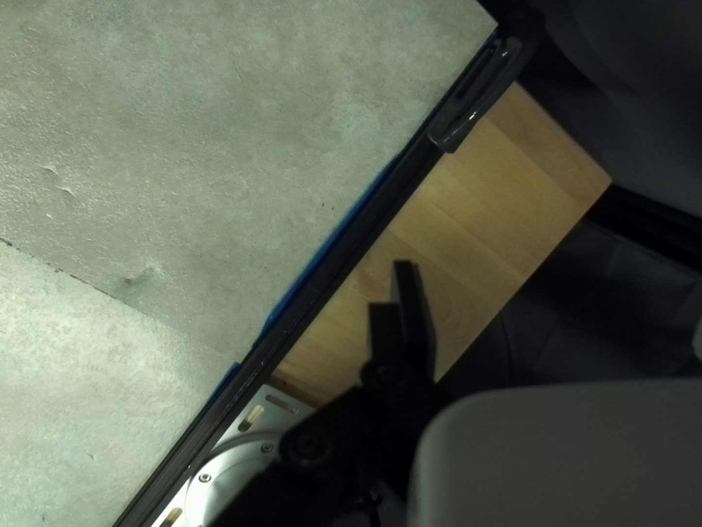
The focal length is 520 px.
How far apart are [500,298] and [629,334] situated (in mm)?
1013

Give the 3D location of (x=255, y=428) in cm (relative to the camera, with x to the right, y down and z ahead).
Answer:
(-7.8, 13.6, 42.8)

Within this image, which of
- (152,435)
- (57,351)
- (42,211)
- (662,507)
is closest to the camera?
(662,507)

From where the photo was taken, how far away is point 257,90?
331 millimetres

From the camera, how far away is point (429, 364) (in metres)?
0.116

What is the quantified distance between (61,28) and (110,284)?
161mm

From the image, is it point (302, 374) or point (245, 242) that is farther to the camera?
point (302, 374)

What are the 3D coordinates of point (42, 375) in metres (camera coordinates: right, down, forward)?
(-0.222, 0.081, 0.373)

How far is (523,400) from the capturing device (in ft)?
0.261

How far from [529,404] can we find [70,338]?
1.202ft

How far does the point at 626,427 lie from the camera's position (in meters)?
0.074

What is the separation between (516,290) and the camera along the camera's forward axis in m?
0.430

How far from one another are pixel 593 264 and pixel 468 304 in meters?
1.031

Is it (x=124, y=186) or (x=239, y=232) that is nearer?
(x=124, y=186)

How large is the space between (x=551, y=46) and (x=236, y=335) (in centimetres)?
29.4

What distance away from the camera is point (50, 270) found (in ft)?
1.136

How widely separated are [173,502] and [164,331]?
0.473 ft

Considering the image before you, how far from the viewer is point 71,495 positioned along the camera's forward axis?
1.359 feet

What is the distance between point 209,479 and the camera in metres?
0.429

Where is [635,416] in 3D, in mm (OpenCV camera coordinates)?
(42, 22, 76)

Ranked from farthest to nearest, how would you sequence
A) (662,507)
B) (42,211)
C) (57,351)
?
(57,351)
(42,211)
(662,507)

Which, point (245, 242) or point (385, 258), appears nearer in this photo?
point (245, 242)

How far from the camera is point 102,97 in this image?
12.39 inches
